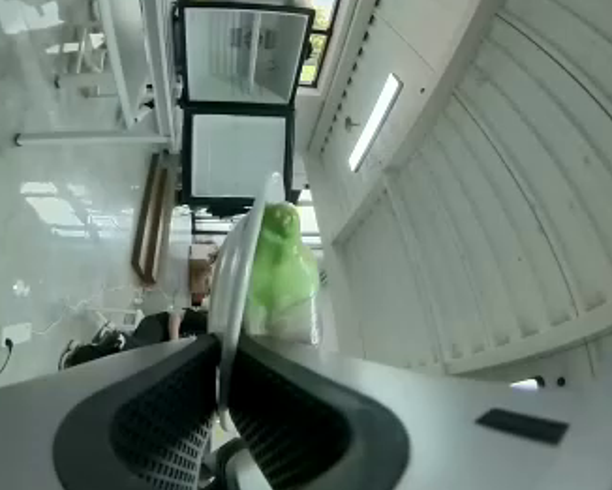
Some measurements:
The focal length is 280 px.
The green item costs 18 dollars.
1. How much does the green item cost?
18 dollars
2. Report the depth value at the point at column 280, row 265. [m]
0.11
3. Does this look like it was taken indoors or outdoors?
Indoors, in a large white-walled room
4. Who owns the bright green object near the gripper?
Can't tell from the photo
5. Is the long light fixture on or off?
It's on
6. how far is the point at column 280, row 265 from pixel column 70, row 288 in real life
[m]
1.96
